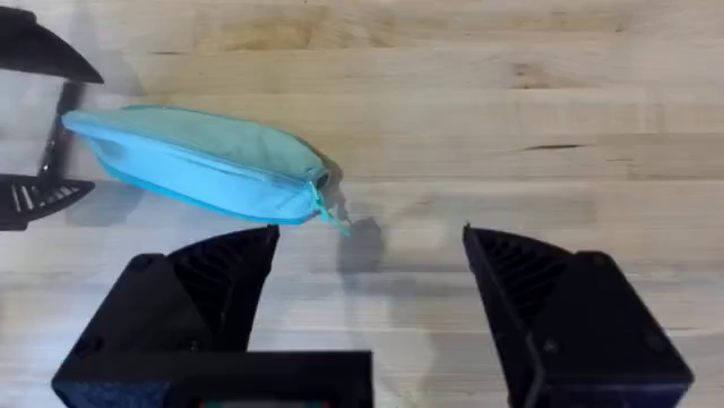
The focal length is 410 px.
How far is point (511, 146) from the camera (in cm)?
40.5
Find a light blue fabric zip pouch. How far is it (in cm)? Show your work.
Pixel: (215, 160)
Edges: (63, 124), (319, 188)
Apparent span = √((319 − 63)² + (188 − 124)²) = 264 px
Actual span ≈ 21.5 cm
Depth = focal length × actual span / apparent span = 410 × 21.5 / 264 = 33.4 cm
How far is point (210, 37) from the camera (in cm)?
43.2
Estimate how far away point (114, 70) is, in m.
0.436
